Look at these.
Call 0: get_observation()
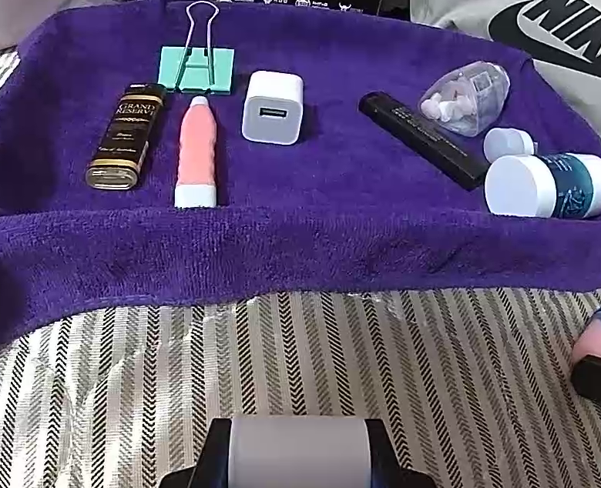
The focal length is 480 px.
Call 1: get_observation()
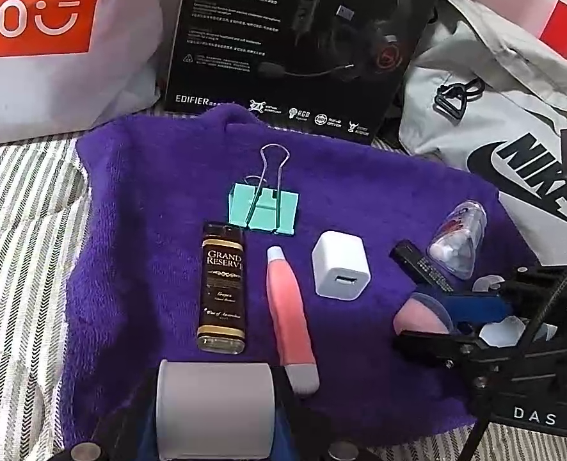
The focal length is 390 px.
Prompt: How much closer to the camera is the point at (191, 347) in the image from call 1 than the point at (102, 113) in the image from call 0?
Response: 2.1 inches.

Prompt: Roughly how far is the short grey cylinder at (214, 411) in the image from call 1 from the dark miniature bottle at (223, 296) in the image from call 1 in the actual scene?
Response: 3.9 inches.

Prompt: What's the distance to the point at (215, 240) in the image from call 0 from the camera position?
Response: 5.6 inches.

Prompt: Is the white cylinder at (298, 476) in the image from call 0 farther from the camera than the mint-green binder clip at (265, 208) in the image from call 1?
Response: No.

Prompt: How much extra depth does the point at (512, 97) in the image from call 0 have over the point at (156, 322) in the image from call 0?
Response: 5.9 inches.

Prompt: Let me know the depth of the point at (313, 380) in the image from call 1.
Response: 6.7 inches.

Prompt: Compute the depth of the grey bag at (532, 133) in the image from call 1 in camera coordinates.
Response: 12.6 inches.

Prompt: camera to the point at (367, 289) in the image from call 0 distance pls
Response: 6.9 inches.

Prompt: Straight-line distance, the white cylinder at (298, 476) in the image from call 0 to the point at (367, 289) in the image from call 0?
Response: 3.7 inches.

